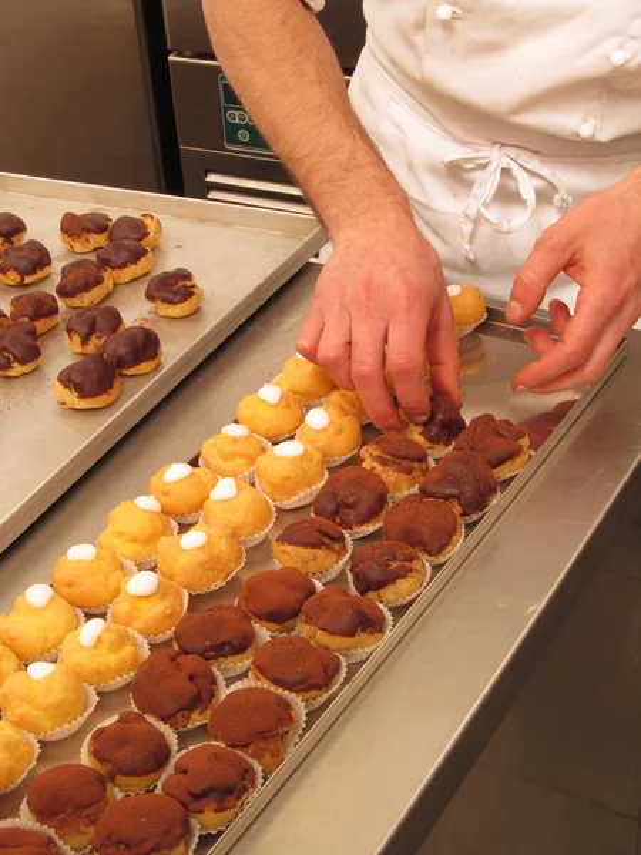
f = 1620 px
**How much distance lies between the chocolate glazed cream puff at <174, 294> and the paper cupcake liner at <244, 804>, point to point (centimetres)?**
47.1 centimetres

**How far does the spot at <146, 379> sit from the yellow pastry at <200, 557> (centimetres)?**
22.1 centimetres

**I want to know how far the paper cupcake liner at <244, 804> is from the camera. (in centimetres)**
84.6 centimetres

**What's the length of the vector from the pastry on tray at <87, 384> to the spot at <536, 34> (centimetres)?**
39.4 centimetres

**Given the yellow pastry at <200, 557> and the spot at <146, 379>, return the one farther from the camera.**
the spot at <146, 379>

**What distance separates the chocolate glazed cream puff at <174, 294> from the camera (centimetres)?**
120.5 centimetres

